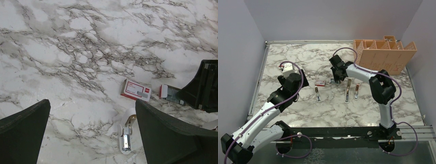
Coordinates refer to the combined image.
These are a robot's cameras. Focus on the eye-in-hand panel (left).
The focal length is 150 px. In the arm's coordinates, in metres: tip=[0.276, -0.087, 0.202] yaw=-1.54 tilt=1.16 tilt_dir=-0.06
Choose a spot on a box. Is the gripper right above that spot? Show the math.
Box: pixel (136, 90)
Spot straight below the gripper: (78, 115)
Error right in the picture ≈ 0.133 m
Error up in the picture ≈ 0.058 m
Picture right, in the arm's axes = (cos(yaw), sin(yaw)) = (cos(-1.54), sin(-1.54)) = (0.031, -1.000)
Picture up, in the arm's axes = (-sin(yaw), cos(yaw)) = (1.000, 0.031)
Move = error right × picture right + error up × picture up = 0.133 × (0.031, -1.000) + 0.058 × (1.000, 0.031) = (0.062, -0.131) m
New position = tip + move = (0.276, -0.087) + (0.062, -0.131) = (0.338, -0.218) m
Length of the move = √(0.062² + (-0.131)²) = 0.145 m
Lined up (within 0.02 m)? 0.145 ≥ 0.02, so no
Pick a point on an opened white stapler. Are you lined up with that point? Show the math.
Opened white stapler: pixel (127, 136)
Spot straight below the gripper: (78, 115)
Error right in the picture ≈ 0.105 m
Error up in the picture ≈ -0.045 m
Picture right, in the arm's axes = (cos(yaw), sin(yaw)) = (cos(-1.54), sin(-1.54)) = (0.031, -1.000)
Picture up, in the arm's axes = (-sin(yaw), cos(yaw)) = (1.000, 0.031)
Move = error right × picture right + error up × picture up = 0.105 × (0.031, -1.000) + (-0.045) × (1.000, 0.031) = (-0.042, -0.106) m
New position = tip + move = (0.276, -0.087) + (-0.042, -0.106) = (0.234, -0.193) m
Length of the move = √((-0.042)² + (-0.106)²) = 0.114 m
Lined up (within 0.02 m)? 0.114 ≥ 0.02, so no
